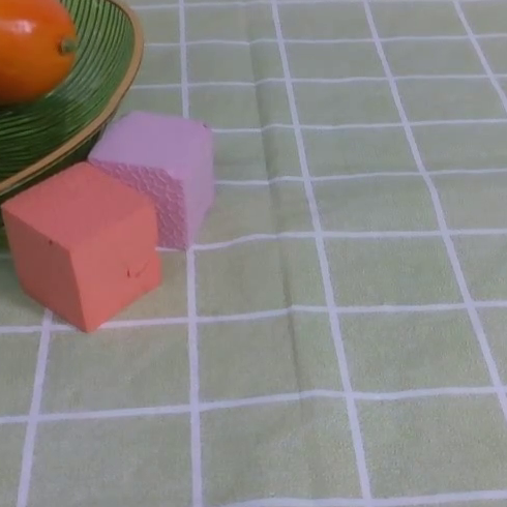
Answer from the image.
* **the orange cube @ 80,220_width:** 5.6 cm
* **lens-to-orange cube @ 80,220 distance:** 31.6 cm
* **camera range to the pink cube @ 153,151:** 34.7 cm
